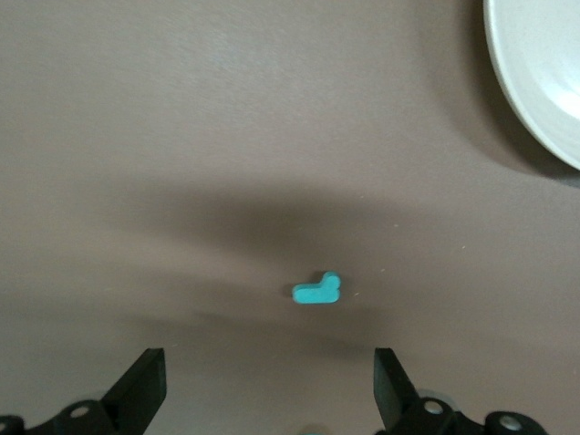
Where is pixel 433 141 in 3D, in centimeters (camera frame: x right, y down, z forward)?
(7.9, -4.1, 19.3)

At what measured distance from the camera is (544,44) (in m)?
0.181

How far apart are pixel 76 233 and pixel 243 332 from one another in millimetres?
108

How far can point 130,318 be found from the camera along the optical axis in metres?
0.203

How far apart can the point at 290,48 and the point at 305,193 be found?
7.4cm

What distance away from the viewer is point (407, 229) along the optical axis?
0.663ft

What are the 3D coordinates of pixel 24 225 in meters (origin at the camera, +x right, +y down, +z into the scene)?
(-0.142, 0.004, 0.189)

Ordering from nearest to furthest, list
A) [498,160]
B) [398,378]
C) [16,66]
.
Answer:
[398,378] → [16,66] → [498,160]

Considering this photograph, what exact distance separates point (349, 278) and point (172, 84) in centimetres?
14.2

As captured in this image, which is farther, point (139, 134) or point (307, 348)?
point (307, 348)

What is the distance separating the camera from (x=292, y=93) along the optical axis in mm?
183

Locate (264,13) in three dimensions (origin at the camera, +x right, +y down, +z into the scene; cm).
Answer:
(-1.3, -10.0, 17.3)

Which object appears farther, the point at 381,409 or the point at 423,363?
the point at 423,363

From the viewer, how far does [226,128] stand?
18.4cm

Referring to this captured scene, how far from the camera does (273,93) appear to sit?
18.2 centimetres

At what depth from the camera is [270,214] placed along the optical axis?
0.196 m

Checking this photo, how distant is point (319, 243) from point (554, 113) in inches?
5.57

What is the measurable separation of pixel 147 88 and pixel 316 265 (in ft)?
0.425

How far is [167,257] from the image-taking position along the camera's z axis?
0.646 feet

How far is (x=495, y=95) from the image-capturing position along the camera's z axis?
0.189m

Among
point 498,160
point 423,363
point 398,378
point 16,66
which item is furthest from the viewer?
point 423,363

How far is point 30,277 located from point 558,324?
0.319m
